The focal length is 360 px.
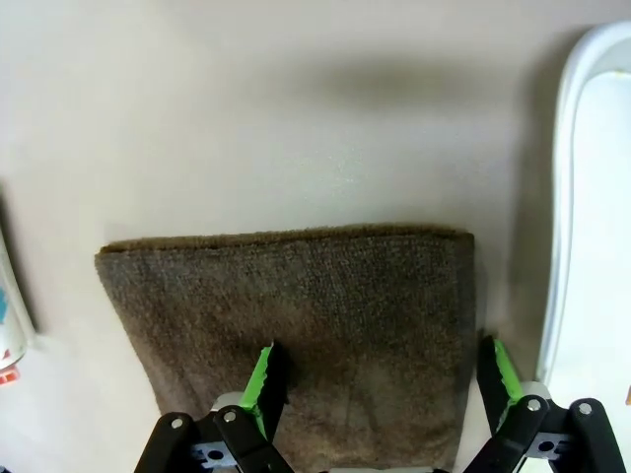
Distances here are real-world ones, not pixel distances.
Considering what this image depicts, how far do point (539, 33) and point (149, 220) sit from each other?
17.9 cm

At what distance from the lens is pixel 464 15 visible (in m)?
0.102

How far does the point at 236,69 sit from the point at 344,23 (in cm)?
4.4

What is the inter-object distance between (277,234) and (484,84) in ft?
0.315

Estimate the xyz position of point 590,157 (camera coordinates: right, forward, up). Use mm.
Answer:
(106, 104, 34)

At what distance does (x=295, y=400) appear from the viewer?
15.3 cm

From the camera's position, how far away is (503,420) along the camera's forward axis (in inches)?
3.40

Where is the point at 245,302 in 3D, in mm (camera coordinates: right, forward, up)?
(-26, 142, -22)

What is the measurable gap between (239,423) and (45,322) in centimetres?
18.9

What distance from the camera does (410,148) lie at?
120 mm

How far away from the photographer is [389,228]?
0.128 meters

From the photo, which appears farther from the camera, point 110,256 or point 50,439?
point 50,439

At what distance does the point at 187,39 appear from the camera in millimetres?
123

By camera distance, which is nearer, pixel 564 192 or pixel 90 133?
pixel 564 192

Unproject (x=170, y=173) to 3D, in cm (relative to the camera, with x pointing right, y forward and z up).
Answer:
(-5.9, 14.1, 3.1)

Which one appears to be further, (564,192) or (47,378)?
(47,378)

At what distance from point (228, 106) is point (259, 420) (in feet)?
0.360

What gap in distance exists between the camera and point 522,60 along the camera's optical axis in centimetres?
10.3

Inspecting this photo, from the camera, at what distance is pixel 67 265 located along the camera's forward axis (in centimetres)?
17.0

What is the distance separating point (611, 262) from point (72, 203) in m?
0.254

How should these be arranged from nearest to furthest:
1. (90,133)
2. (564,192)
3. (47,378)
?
(564,192) → (90,133) → (47,378)

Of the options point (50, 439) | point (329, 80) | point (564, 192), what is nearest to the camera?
point (564, 192)

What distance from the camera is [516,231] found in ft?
0.395
